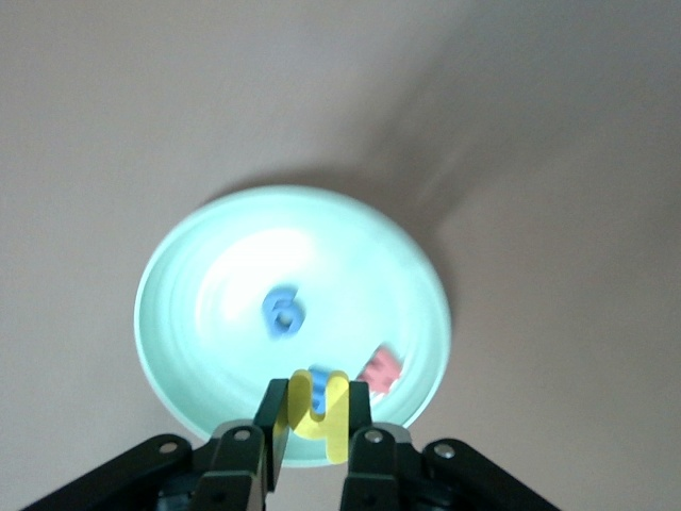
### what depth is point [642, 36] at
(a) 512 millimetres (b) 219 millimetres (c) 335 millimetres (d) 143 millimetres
(b) 219 millimetres

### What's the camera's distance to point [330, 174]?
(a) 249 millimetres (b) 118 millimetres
(a) 249 millimetres

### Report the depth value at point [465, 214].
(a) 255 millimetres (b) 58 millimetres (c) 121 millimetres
(a) 255 millimetres

